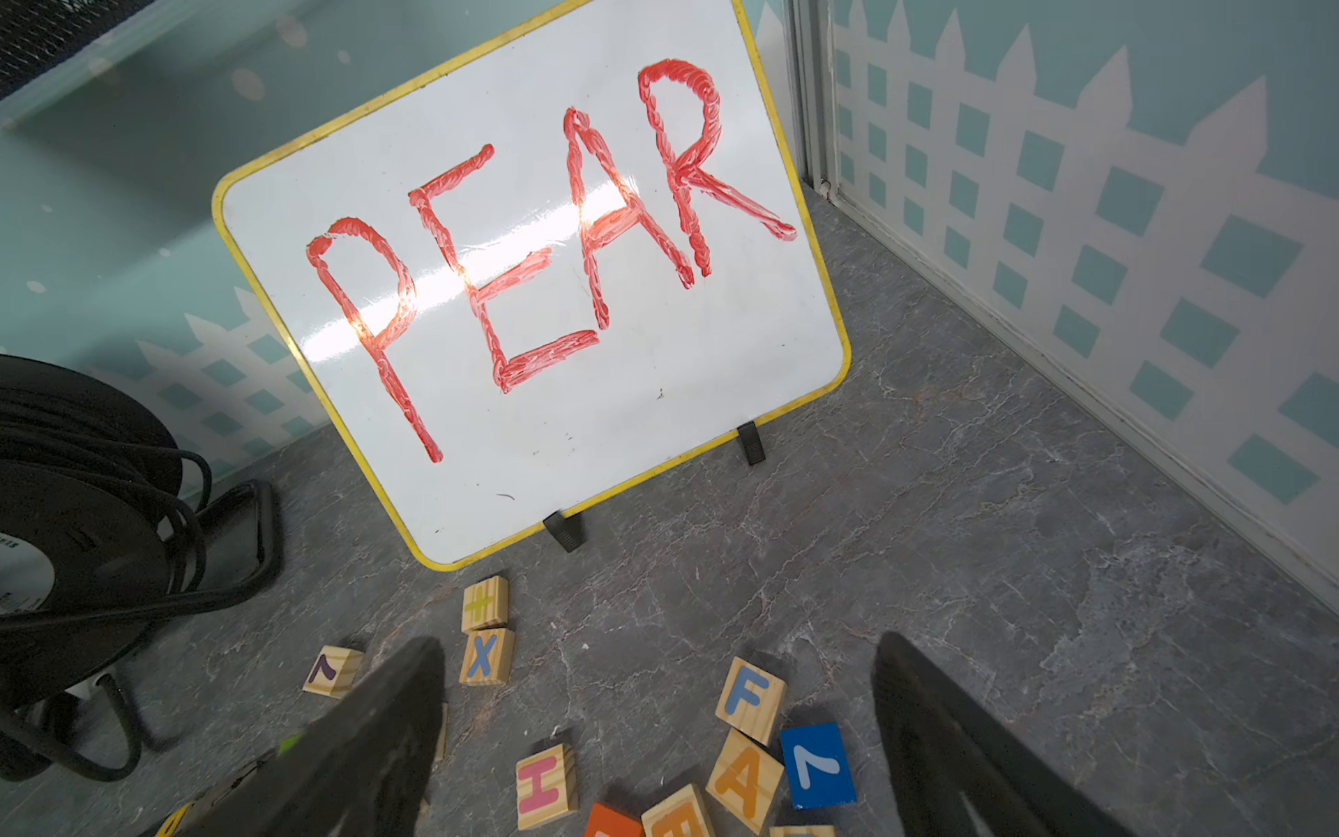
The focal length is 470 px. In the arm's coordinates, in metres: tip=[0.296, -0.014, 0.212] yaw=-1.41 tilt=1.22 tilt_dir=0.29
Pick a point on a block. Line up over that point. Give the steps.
Block: pixel (745, 778)
Where the gripper would land: (789, 783)
Gap right in the picture ≈ -0.022 m
Gap up in the picture ≈ 0.003 m
Picture right, in the arm's axes = (cos(yaw), sin(yaw)) = (cos(-1.41), sin(-1.41)) = (0.160, -0.987)
Picture up, in the arm's axes = (-sin(yaw), cos(yaw)) = (0.987, 0.160)
Move = gap right · picture right + gap up · picture up = -0.022 · (0.160, -0.987) + 0.003 · (0.987, 0.160) = (-0.001, 0.022) m
Goal = tip + move = (0.296, -0.014) + (-0.001, 0.022) = (0.295, 0.008) m
Length of the move = √((-0.001)² + 0.022²) = 0.022 m
Already lined up (within 0.02 m)? 0.022 ≥ 0.02, so no
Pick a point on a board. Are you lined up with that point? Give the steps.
Board: pixel (653, 406)
Where the gripper would land: (789, 783)
Gap right in the picture ≈ -0.056 m
Gap up in the picture ≈ 0.204 m
Picture right, in the arm's axes = (cos(yaw), sin(yaw)) = (cos(-1.41), sin(-1.41)) = (0.160, -0.987)
Picture up, in the arm's axes = (-sin(yaw), cos(yaw)) = (0.987, 0.160)
Move = gap right · picture right + gap up · picture up = -0.056 · (0.160, -0.987) + 0.204 · (0.987, 0.160) = (0.192, 0.088) m
Goal = tip + move = (0.296, -0.014) + (0.192, 0.088) = (0.488, 0.074) m
Length of the move = √(0.192² + 0.088²) = 0.211 m
Lined up (within 0.02 m)? 0.211 ≥ 0.02, so no
